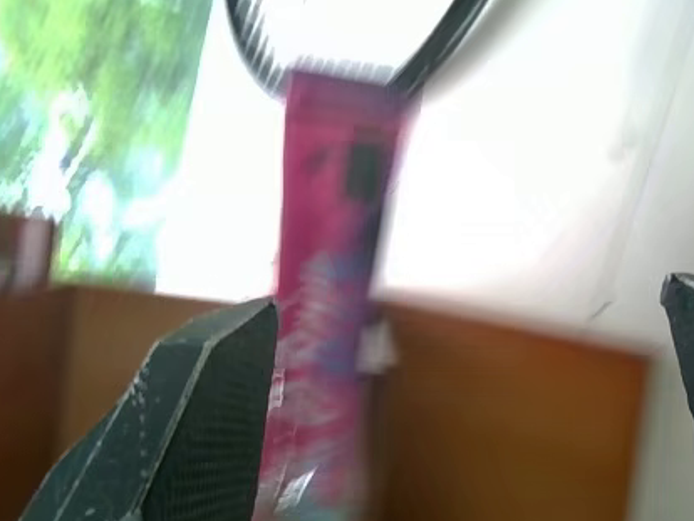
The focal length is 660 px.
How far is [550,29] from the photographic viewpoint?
311 mm

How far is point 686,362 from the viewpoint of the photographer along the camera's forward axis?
0.09 metres

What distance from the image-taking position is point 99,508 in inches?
2.35

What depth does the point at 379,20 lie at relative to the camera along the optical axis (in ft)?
1.23

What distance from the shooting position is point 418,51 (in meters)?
0.36

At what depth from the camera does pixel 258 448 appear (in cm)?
8.6

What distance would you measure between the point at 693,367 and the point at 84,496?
0.08m

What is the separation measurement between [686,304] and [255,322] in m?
0.06

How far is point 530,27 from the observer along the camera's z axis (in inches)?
12.52

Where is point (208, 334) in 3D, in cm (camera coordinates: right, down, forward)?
(-1.6, 0.9, 8.1)

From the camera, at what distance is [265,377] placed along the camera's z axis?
0.299ft

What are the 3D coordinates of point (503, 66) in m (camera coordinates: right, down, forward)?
(0.079, -0.098, 0.328)

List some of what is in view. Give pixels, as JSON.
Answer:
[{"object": "book", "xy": [317, 374]}]
